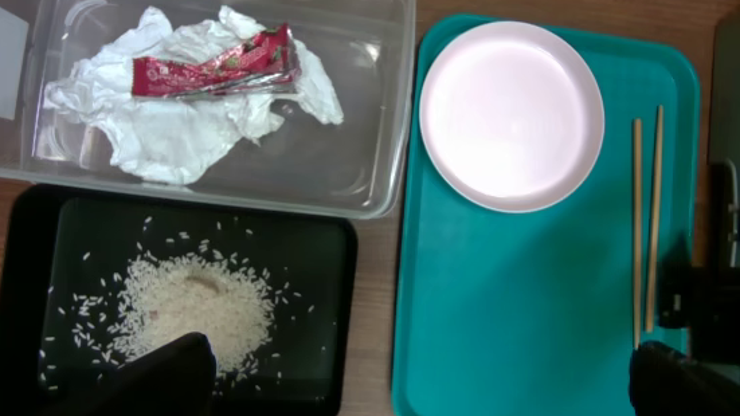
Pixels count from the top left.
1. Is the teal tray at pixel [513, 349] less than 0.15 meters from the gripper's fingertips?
Nope
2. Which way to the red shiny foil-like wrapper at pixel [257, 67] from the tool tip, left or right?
Left
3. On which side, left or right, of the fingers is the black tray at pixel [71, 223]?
Left
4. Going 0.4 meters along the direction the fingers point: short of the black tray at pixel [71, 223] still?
Nope
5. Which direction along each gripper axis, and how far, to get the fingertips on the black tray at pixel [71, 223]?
Left 0.31 meters / down 0.11 meters / forward 0.26 meters
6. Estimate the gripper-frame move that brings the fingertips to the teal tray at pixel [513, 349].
Right 0.09 meters / down 0.25 meters / forward 0.26 meters
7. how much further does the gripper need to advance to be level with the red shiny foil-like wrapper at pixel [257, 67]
Approximately 0.30 meters
